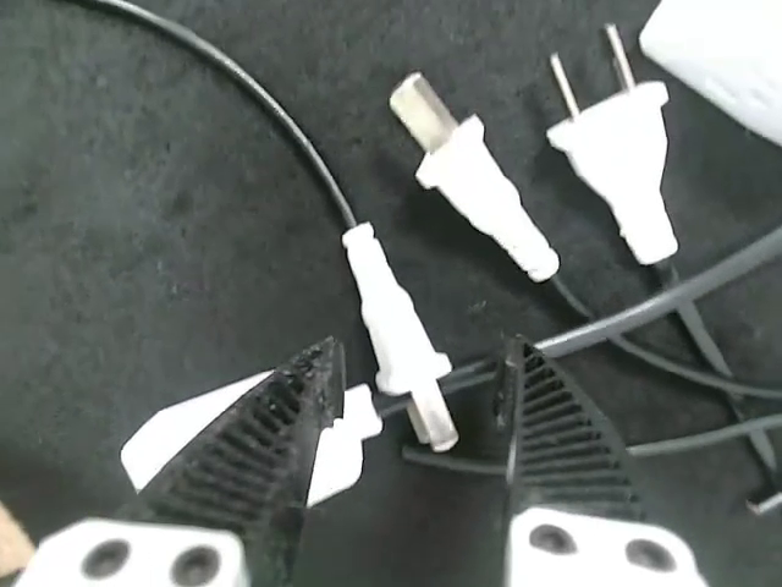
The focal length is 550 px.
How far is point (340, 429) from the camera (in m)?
0.128
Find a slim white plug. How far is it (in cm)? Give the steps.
Pixel: (411, 366)
Opposite edges: (348, 260), (454, 443)
Size in pixels = √((454 - 348)² + (443 - 260)²) = 211 px
Actual size ≈ 5.0 cm
Depth = focal length · actual size / size in pixels = 550 · 5.0 / 211 = 13.0 cm
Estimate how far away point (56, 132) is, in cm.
13.0
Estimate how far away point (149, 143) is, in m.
0.130
